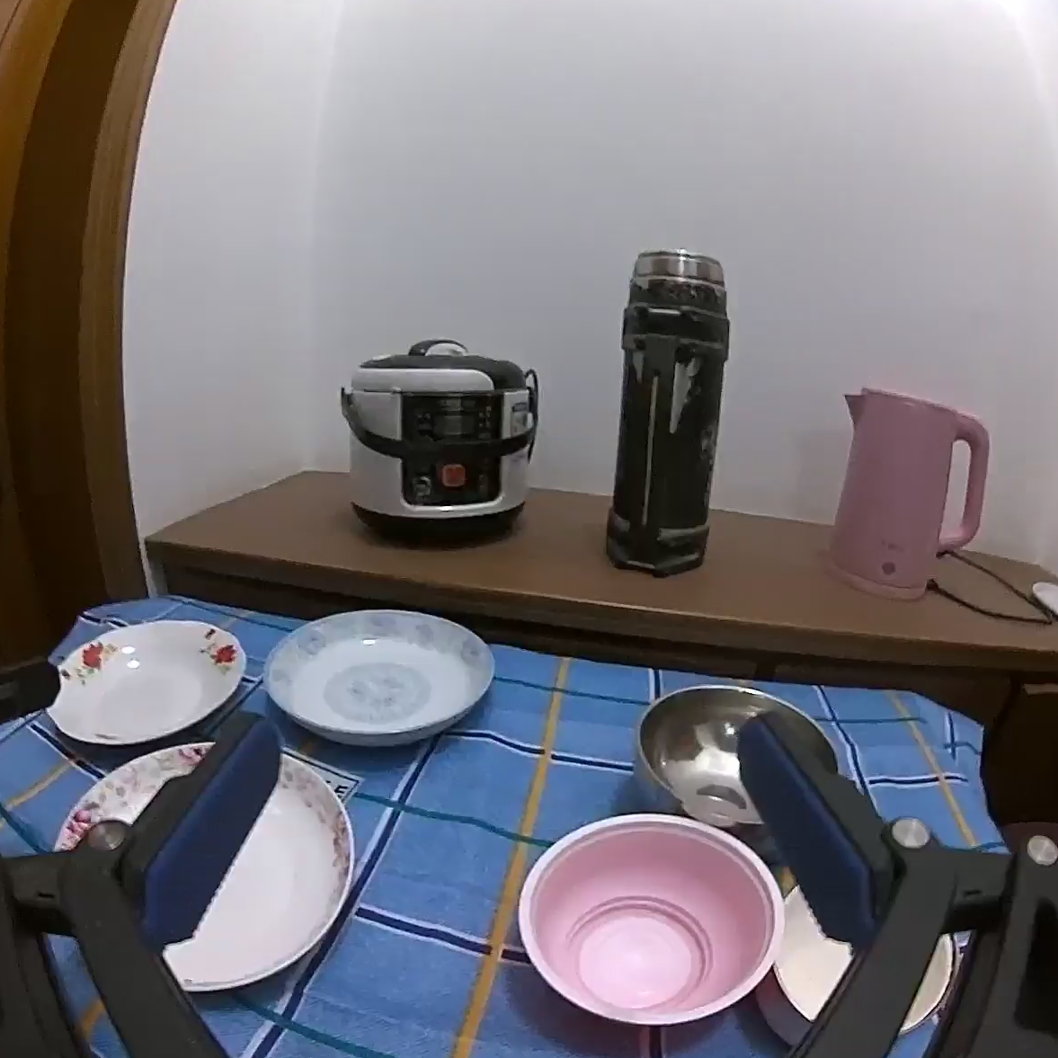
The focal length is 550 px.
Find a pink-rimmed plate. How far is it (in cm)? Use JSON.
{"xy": [285, 889], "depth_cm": 23.5}
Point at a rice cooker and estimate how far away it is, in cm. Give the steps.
Pixel: (440, 418)
Edges: (351, 440), (533, 440)
Apparent span = 533 - 351 = 182 px
Physical span ≈ 19.7 cm
Depth = focal length * physical span / apparent span = 550 * 19.7 / 182 = 59.5 cm
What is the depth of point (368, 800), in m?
0.312
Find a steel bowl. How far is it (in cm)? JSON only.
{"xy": [684, 768], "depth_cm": 31.8}
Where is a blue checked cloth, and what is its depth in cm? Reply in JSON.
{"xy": [410, 1015], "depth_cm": 17.9}
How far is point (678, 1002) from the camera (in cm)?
18.4
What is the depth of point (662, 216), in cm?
68.7
